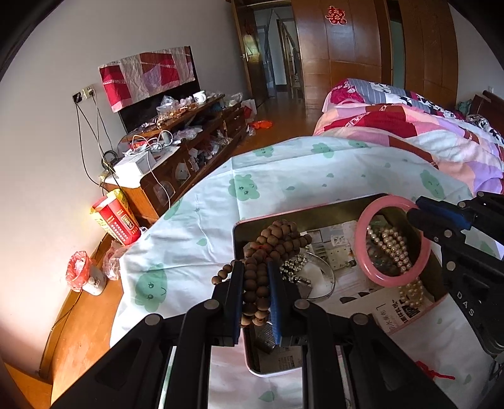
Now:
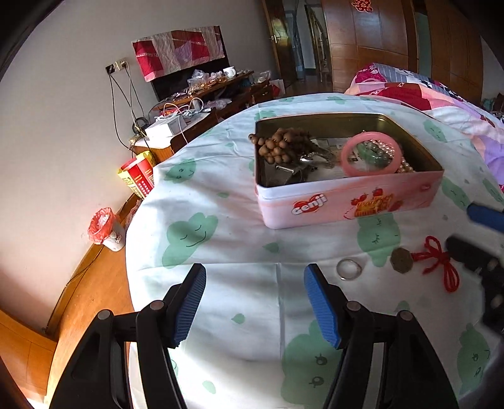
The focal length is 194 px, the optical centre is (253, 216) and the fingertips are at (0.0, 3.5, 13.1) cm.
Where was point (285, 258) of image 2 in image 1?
[280, 404]
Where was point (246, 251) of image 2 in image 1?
[243, 403]
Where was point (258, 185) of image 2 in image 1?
[250, 367]
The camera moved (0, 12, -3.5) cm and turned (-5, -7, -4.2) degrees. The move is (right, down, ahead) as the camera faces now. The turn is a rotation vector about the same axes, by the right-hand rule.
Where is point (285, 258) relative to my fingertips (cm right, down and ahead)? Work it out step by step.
Same point in image 1: (280, 404)
Lens distortion: too large to triangulate
Estimated depth ~ 15.0 cm
Right of the camera = (x - centre x) * depth / focal length = (285 - 253) * 15.0 / 194 = 2.5 cm
Down from the camera = (y - centre y) * depth / focal length = (258 - 216) * 15.0 / 194 = 3.2 cm
From the fingertips = (right, down, depth) - fingertips = (2.5, 3.2, 15.0) - (0.0, 3.5, 13.1) = (2.5, -0.3, 1.9) cm
Between the fingers? no
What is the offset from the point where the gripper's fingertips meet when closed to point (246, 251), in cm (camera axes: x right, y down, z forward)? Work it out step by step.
Same point in image 1: (243, 403)
Lens distortion: too large to triangulate
Estimated depth ~ 15.6 cm
Right of the camera = (x - centre x) * depth / focal length = (246 - 253) * 15.6 / 194 = -0.6 cm
Down from the camera = (y - centre y) * depth / focal length = (251 - 216) * 15.6 / 194 = 2.8 cm
From the fingertips = (right, down, depth) - fingertips = (-0.6, 2.8, 15.6) - (0.0, 3.5, 13.1) = (-0.6, -0.7, 2.5) cm
Between the fingers? no
